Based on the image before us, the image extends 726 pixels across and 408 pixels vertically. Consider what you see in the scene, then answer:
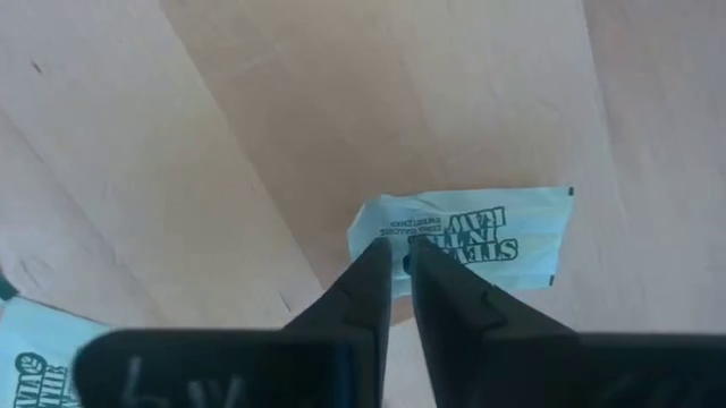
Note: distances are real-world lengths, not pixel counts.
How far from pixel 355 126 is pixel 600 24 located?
65 mm

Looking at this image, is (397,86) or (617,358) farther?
(397,86)

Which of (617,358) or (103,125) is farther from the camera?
(103,125)

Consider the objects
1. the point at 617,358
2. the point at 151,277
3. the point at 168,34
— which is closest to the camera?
the point at 617,358

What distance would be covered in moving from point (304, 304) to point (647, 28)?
11.6cm

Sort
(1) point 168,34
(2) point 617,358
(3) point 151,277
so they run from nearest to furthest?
(2) point 617,358 → (1) point 168,34 → (3) point 151,277

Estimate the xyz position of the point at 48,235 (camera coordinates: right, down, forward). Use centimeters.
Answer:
(-8.4, 0.8, 9.8)

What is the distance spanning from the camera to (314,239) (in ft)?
0.337

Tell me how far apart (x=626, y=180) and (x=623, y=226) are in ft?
0.046

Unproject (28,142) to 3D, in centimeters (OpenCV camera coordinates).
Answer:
(-8.2, -1.5, 9.0)

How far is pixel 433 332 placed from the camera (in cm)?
8.4

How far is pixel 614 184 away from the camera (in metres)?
0.104

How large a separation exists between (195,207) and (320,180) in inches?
1.34

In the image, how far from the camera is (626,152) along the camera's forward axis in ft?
0.331

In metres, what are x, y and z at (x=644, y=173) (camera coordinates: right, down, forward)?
(0.080, -0.008, 0.104)

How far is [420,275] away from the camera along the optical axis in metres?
0.093

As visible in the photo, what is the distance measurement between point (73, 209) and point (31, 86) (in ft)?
0.100

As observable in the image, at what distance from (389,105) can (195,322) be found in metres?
0.084

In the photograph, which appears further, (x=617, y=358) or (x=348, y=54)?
(x=348, y=54)

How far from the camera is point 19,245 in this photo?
9.8 cm

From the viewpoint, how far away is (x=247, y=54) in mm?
86

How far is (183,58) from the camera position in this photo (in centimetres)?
8.6

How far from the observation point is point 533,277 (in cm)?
10.3
